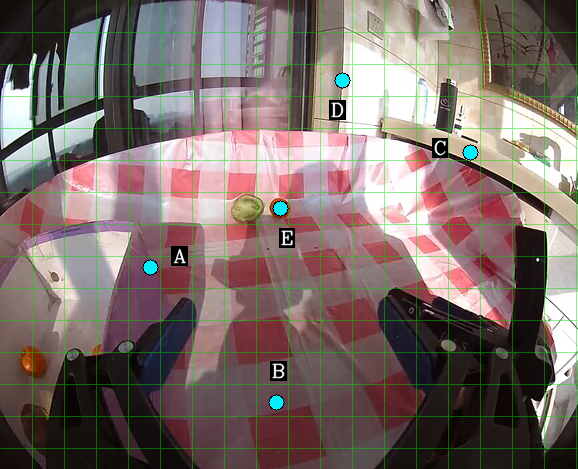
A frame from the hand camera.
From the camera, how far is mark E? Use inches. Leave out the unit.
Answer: 16.6
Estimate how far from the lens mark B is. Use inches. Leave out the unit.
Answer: 6.4
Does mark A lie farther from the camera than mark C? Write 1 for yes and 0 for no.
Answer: 0
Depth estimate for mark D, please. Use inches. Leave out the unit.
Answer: 19.1
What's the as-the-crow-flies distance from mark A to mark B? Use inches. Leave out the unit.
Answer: 7.1
